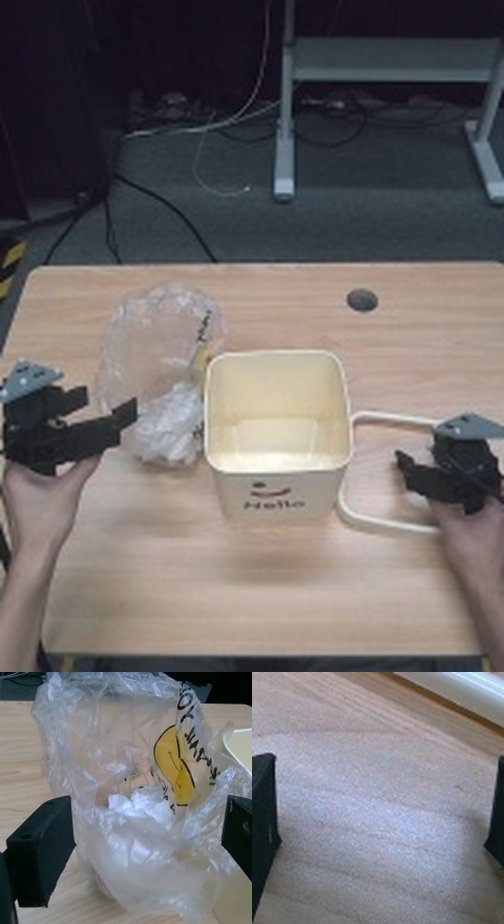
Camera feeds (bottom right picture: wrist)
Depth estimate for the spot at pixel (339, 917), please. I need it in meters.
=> 0.100
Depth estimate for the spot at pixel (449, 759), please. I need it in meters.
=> 0.121
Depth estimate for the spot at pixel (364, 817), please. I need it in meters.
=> 0.111
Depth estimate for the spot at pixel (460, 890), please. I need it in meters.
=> 0.105
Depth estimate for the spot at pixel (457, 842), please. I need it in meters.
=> 0.110
